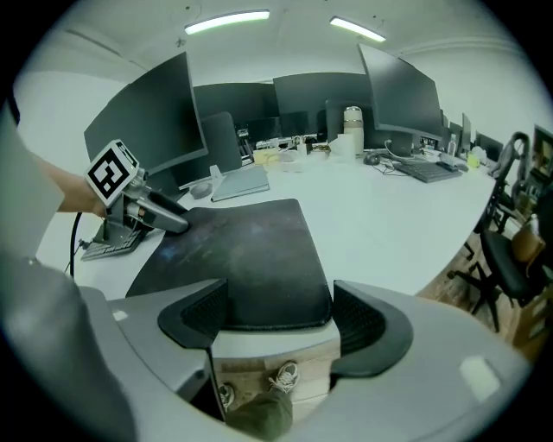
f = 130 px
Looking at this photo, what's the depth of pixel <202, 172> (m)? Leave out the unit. 0.509
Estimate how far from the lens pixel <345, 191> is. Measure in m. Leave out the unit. 0.248
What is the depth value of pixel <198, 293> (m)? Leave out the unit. 0.075
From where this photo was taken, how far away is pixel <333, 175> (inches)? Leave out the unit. 13.0
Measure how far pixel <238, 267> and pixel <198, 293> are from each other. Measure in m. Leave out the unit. 0.061
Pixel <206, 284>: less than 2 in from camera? No
